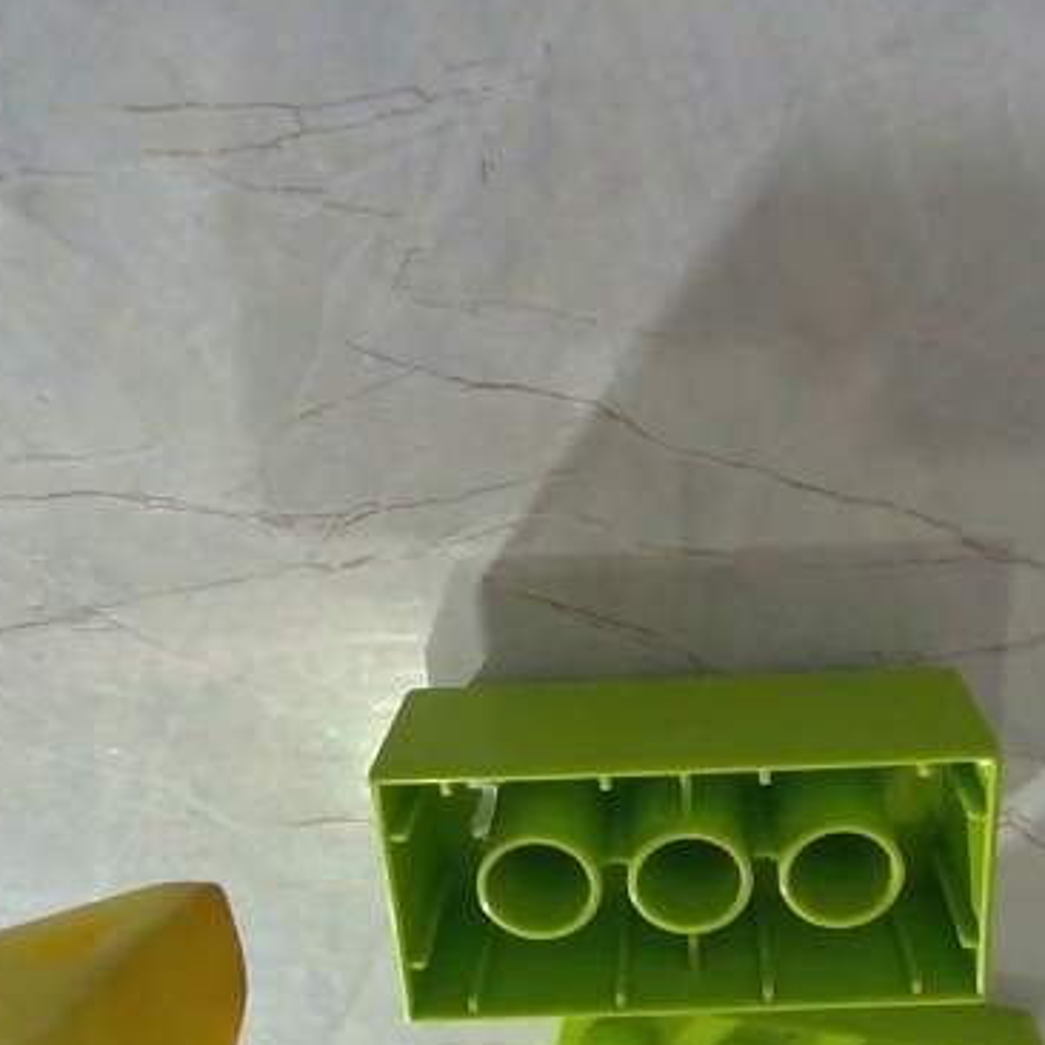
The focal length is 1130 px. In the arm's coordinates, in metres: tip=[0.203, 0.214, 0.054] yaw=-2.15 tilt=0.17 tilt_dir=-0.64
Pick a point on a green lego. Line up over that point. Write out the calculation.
Green lego: pixel (709, 843)
Going straight down, the gripper lands at: (688, 798)
Error right in the picture ~ 0.002 m
Error up in the picture ~ -0.010 m
Picture right, in the arm's axes = (cos(yaw), sin(yaw)) = (cos(-2.15), sin(-2.15)) = (-0.547, -0.837)
Picture up, in the arm's axes = (-sin(yaw), cos(yaw)) = (0.837, -0.547)
Move = error right * picture right + error up * picture up = 0.002 * (-0.547, -0.837) + (-0.010) * (0.837, -0.547) = (-0.009, 0.004) m
Target = tip + move = (0.203, 0.214) + (-0.009, 0.004) = (0.194, 0.218) m
Length of the move = sqrt((-0.009)**2 + 0.004**2) = 0.010 m
Lined up before the move (within 0.02 m)? 0.010 < 0.02, so yes
